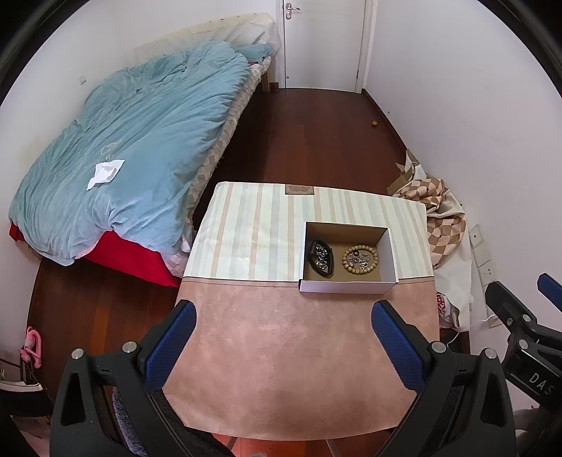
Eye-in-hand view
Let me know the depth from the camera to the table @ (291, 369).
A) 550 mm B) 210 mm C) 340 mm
C)

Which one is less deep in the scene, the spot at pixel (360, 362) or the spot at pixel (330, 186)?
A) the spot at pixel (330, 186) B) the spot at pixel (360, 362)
B)

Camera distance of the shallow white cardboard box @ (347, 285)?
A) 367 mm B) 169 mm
A)

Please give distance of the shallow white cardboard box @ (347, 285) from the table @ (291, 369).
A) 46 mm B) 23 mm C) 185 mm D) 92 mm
C)

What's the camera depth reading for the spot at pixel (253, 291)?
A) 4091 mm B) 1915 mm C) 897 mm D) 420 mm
D)

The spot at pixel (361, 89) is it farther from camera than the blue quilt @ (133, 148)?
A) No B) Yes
B)

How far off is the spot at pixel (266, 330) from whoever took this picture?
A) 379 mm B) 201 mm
A)

